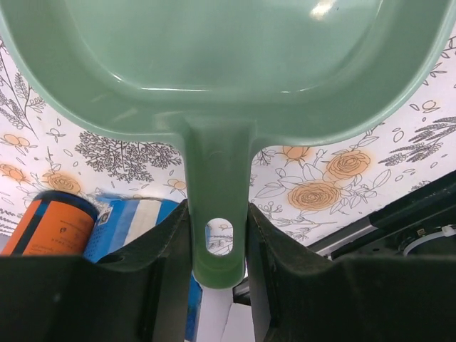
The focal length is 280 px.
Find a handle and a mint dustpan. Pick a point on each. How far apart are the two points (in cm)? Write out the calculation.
Handle: pixel (219, 142), depth ~ 10.5 cm
Mint dustpan: pixel (222, 80), depth ~ 12.2 cm
Difference across the image ~ 2.9 cm
Depth difference = 12.2 - 10.5 = 1.7 cm
Total distance = sqrt(difference across the image**2 + depth difference**2) = sqrt(2.9**2 + 1.7**2) = 3.4 cm
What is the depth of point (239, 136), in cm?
10.4
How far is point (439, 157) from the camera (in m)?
0.17
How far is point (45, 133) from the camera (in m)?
0.18
